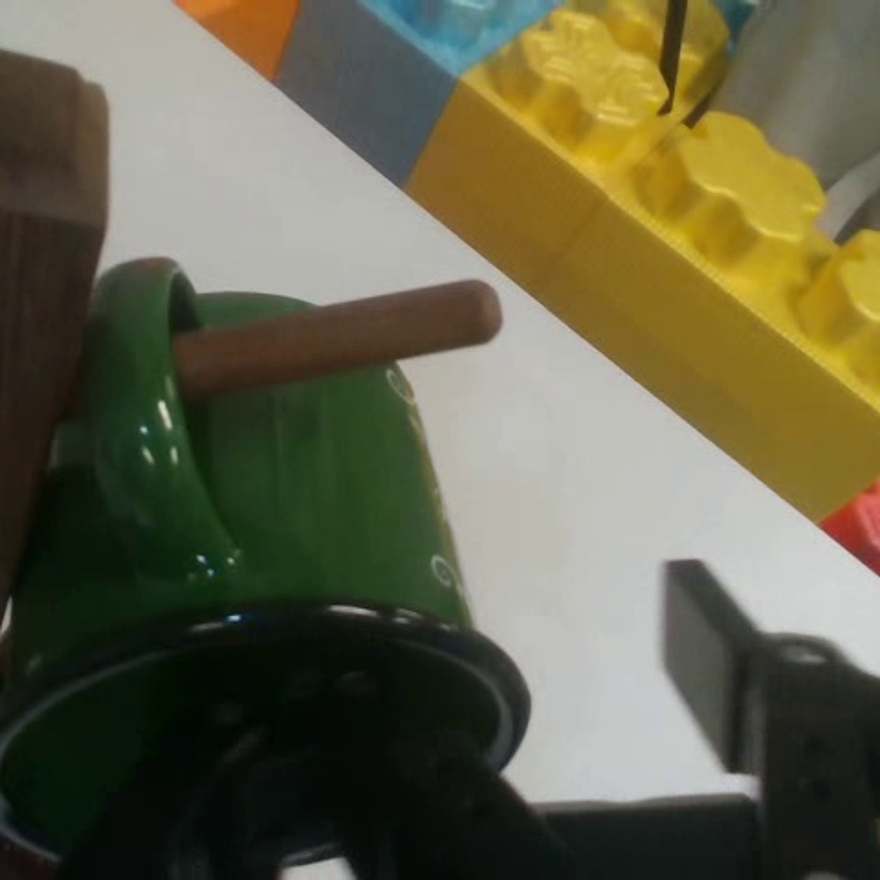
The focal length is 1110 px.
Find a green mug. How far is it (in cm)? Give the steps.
Location: (241, 558)
Endpoints: (29, 537), (517, 671)
Size in the image = sqrt((517 - 29)^2 + (671 - 537)^2) = 506 px
Real size ≈ 7.9 cm
Depth = focal length * real size / size in the image = 1110 * 7.9 / 506 = 17.3 cm
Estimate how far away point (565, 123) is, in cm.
86.9
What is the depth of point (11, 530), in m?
0.167
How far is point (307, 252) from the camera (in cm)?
57.7
